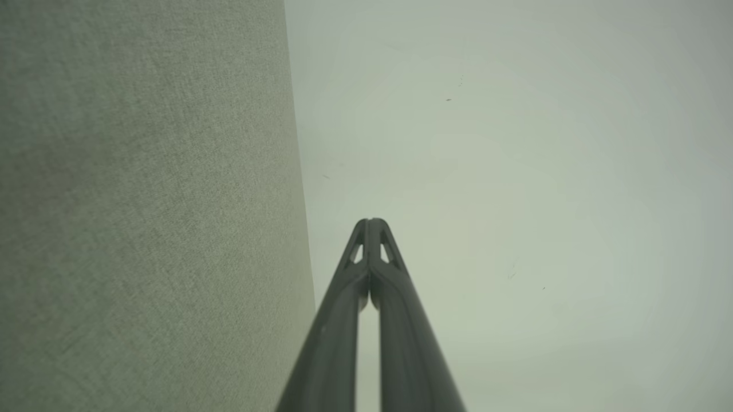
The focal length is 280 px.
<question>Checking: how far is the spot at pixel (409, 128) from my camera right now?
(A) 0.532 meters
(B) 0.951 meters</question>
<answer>A</answer>
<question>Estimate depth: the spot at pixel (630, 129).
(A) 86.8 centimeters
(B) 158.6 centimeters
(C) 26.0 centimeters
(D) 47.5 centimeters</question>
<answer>D</answer>
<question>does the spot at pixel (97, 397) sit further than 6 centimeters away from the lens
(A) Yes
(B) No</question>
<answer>A</answer>
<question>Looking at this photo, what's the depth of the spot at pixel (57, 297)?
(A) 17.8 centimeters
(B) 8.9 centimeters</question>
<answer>B</answer>
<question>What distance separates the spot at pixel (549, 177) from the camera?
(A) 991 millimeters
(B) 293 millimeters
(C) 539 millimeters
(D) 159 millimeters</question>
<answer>C</answer>
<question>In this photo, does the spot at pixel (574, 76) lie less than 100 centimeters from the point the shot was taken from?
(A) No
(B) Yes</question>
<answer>B</answer>
